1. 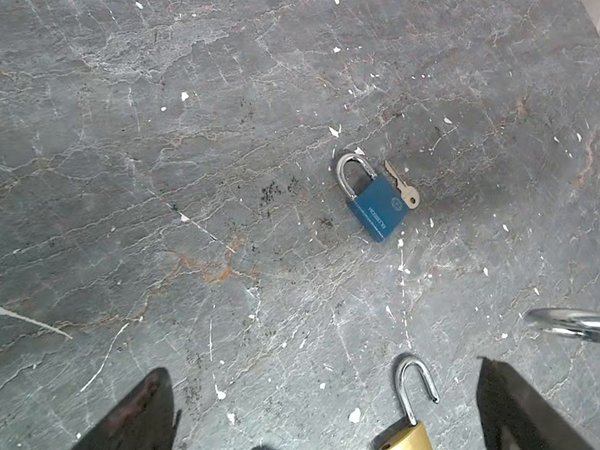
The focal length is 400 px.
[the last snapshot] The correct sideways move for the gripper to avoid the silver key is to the left.
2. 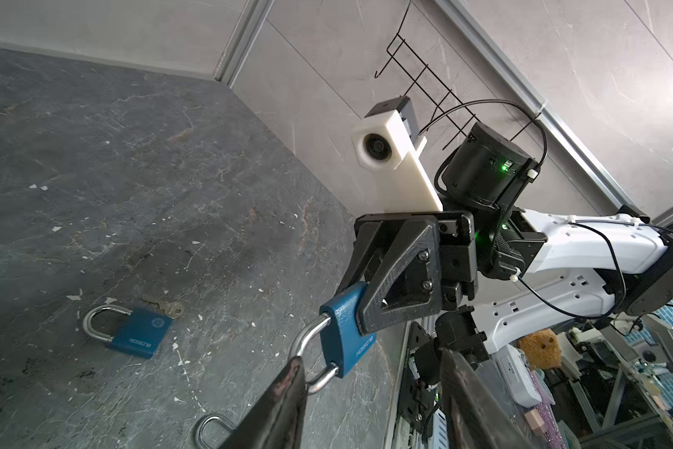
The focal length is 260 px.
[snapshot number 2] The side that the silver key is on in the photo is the left.
